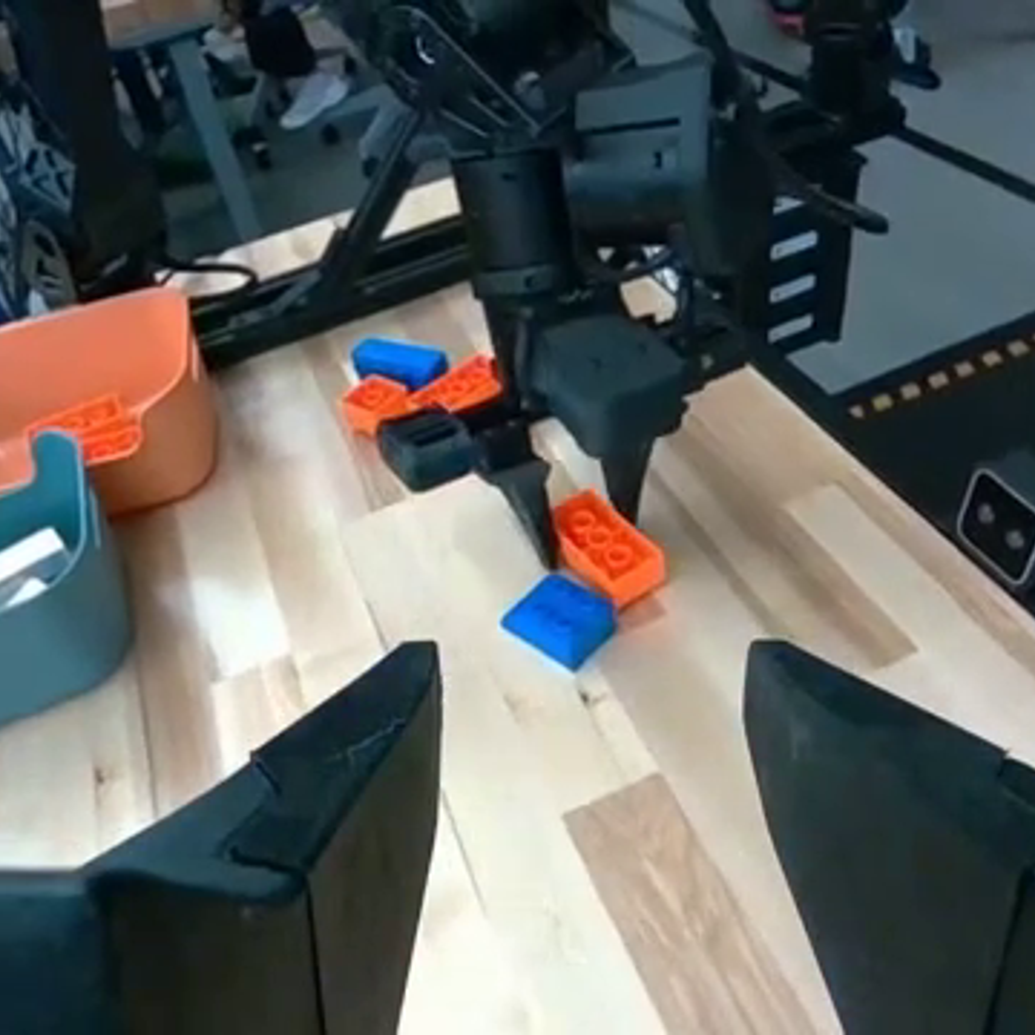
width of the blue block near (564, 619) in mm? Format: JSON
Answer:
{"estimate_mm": 43}
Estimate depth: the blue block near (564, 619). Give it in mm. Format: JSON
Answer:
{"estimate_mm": 445}
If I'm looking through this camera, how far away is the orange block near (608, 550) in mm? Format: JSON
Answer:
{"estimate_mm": 468}
